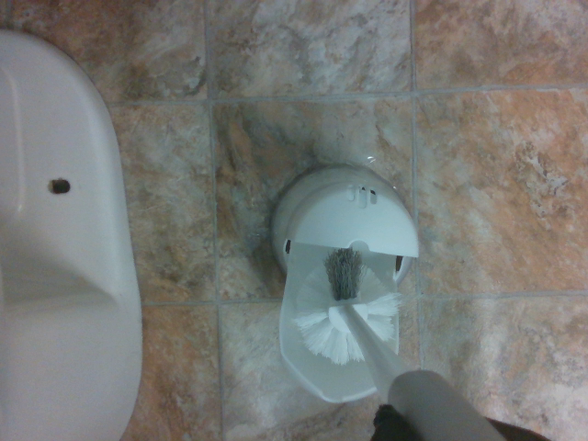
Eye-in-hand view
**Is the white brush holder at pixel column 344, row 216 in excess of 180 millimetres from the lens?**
Yep.

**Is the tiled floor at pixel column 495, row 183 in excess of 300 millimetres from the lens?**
Yep.

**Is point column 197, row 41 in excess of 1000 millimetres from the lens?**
Nope.

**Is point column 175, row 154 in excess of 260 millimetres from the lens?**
Yep.

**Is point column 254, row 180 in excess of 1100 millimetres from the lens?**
Nope.

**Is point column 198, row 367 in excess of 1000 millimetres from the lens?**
Nope.

